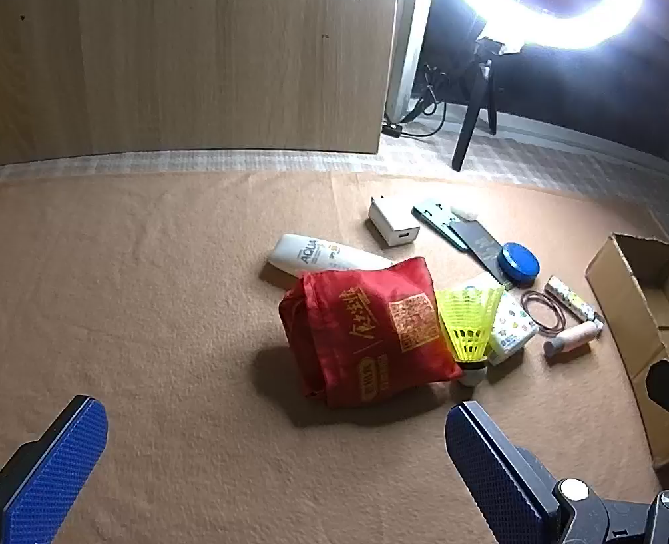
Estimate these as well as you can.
Operator: How much more distant than the spot at pixel (417, 328) is the spot at pixel (79, 206)?
[A] 10.8 cm
[B] 6.4 cm
Robot: A
Operator: If you measured straight from the spot at pixel (313, 422) to the red bag at (365, 335) with a ruler, what would you get?
[A] 25.6 cm
[B] 47.4 cm
[C] 7.4 cm
[D] 13.8 cm
Robot: C
Operator: Note to self: check how much farther the spot at pixel (206, 32) is from the camera than the red bag at (365, 335).
[A] 12.7 cm
[B] 6.3 cm
[C] 25.6 cm
Robot: A
Operator: How far does the spot at pixel (572, 299) lie from the point of view of this shot?
[A] 84.2 cm
[B] 40.2 cm
Robot: B
Operator: What's the distance to the spot at pixel (419, 519) from the camera position?
[A] 24.3 cm
[B] 14.8 cm
Robot: A
